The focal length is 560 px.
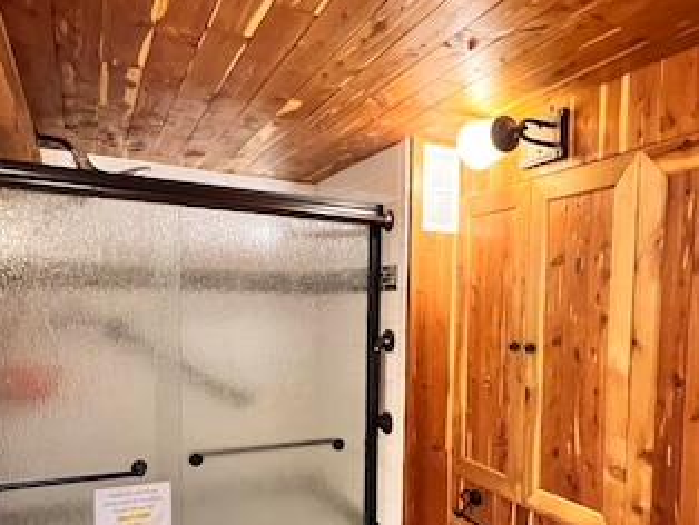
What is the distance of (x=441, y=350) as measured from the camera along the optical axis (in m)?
2.07

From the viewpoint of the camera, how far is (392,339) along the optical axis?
85.4 inches

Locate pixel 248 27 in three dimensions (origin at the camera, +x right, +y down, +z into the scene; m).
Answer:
(-0.21, -0.51, 1.40)

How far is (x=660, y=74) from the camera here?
4.43 feet

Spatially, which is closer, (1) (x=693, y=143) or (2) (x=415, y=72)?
(1) (x=693, y=143)

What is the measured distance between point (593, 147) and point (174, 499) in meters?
1.75

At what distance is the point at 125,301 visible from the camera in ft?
6.31

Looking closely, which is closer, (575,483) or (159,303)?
(575,483)

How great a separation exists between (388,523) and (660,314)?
1.38 meters

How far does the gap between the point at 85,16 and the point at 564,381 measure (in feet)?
4.83

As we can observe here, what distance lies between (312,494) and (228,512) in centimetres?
32

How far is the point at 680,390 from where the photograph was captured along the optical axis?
1.20 meters

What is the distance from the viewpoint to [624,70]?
4.68 ft

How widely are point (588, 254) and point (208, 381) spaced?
1340 millimetres

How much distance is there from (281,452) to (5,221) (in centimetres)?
114

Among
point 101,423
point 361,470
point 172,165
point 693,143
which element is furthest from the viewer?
point 172,165

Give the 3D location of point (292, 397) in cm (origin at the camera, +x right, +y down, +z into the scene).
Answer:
(-21, 53, 213)

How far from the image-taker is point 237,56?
1.55m

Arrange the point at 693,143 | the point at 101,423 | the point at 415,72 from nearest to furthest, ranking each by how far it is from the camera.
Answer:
1. the point at 693,143
2. the point at 415,72
3. the point at 101,423

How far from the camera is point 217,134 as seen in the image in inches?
87.2

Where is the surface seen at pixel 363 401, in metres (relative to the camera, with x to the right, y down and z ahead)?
(0.07, 0.58, 2.24)

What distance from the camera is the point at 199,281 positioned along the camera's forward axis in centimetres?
203

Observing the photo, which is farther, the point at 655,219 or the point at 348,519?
the point at 348,519
